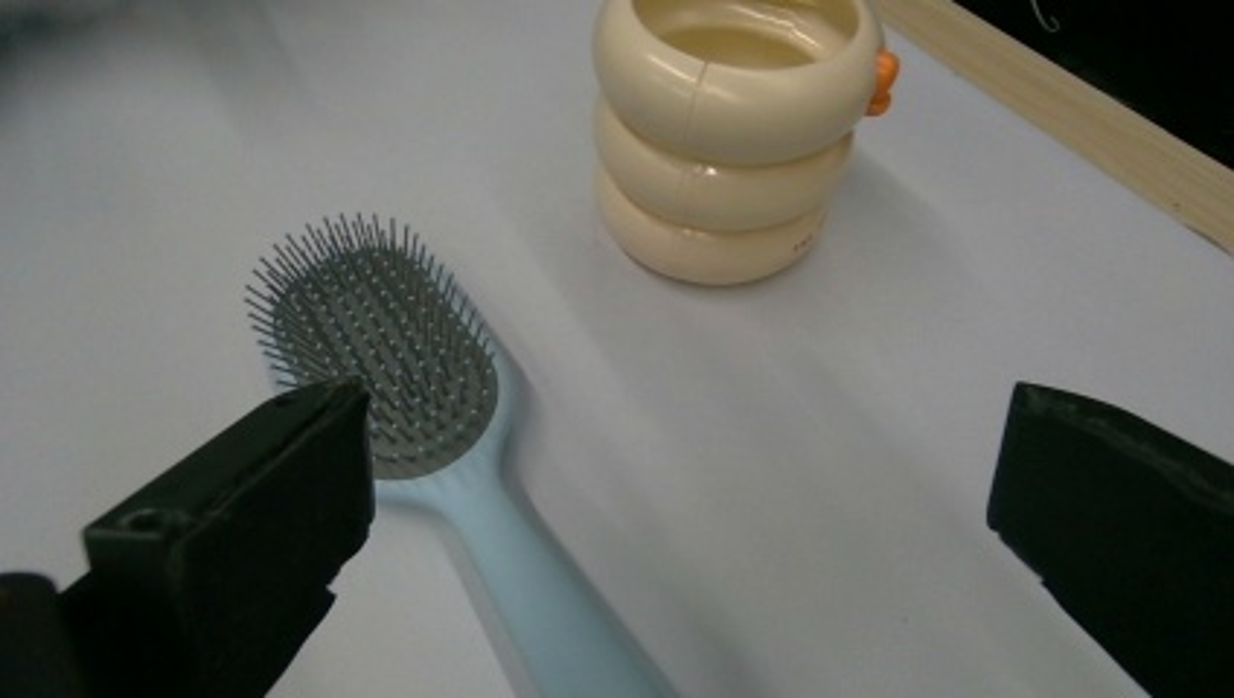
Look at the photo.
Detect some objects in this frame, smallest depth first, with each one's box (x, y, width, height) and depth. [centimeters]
cream ceramic cup: [594, 0, 291, 166]; 19.4 cm
cream ceramic cup: [594, 99, 259, 134]; 22.7 cm
light blue hairbrush: [247, 218, 425, 480]; 23.8 cm
cream ceramic cup: [597, 169, 230, 116]; 25.3 cm

